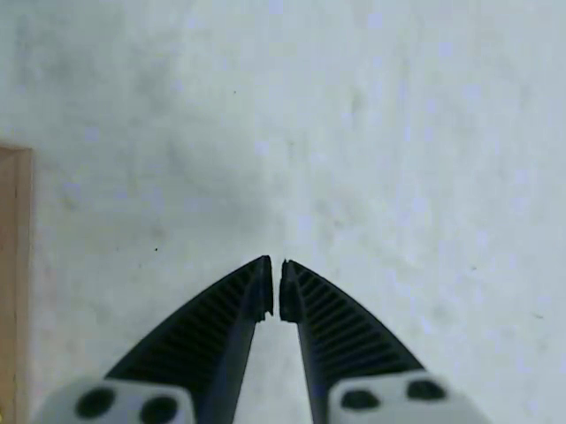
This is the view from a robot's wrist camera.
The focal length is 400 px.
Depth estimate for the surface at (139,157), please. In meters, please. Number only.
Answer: 0.138
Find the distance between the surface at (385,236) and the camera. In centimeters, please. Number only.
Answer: 14.4
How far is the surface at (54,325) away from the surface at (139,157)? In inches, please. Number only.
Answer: 3.0
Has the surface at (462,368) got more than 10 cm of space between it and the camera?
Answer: yes
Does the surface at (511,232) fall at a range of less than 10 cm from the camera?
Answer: no
